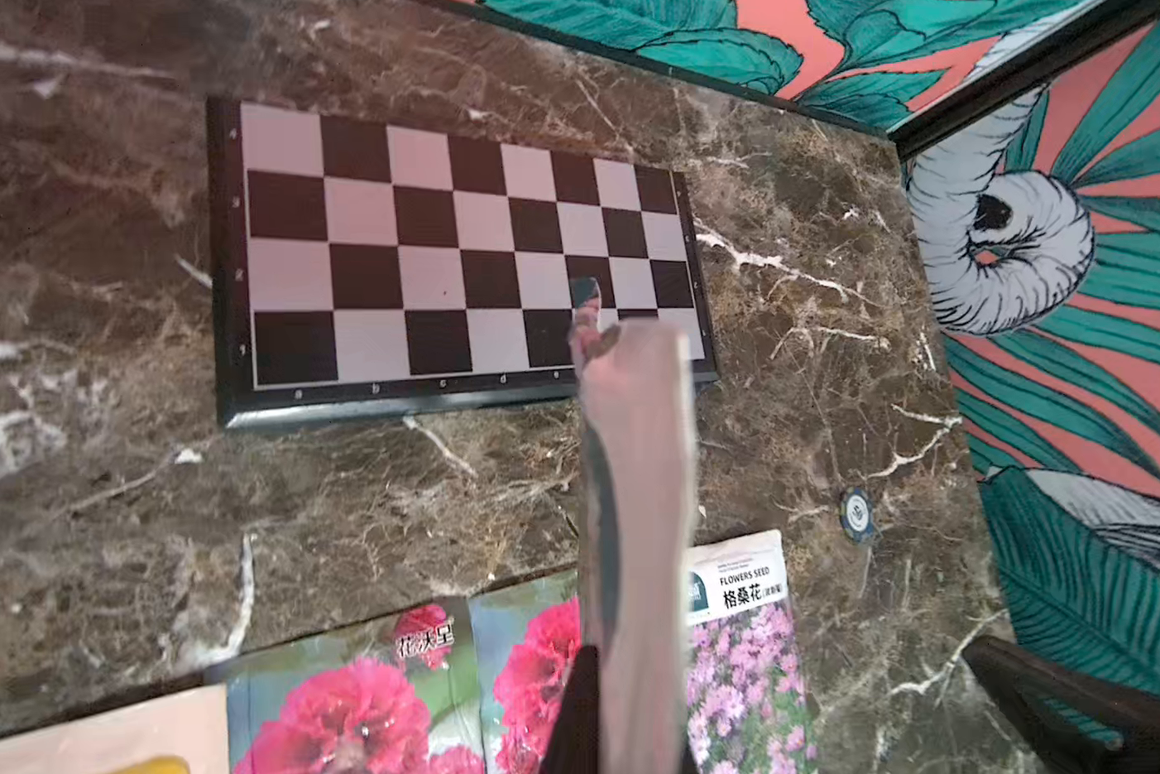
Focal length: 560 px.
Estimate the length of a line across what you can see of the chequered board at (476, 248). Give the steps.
Physical size: about 26.4 cm
Endpoints: (230, 253), (692, 245)
Size in the image = sqrt((692 - 230)^2 + (253 - 245)^2) = 462 px
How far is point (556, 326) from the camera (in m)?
0.319
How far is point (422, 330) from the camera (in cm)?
28.0
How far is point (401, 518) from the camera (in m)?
0.283
